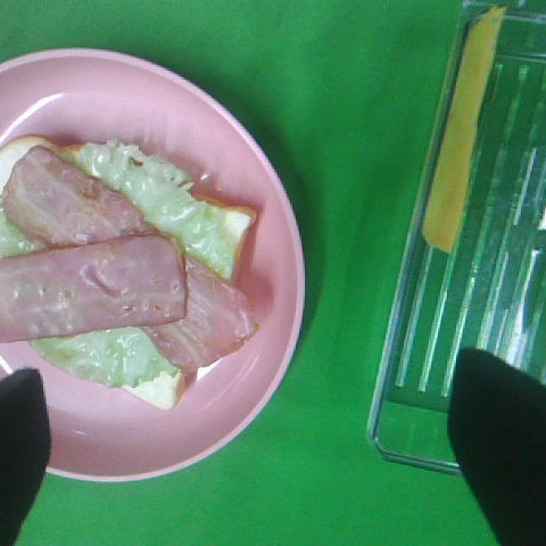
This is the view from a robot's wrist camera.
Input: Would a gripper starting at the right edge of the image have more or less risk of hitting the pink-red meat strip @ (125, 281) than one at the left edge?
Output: Less
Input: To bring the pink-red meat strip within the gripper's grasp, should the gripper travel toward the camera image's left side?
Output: Yes
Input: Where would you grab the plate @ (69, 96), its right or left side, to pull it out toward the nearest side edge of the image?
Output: Left
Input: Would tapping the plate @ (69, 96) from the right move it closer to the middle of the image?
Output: No
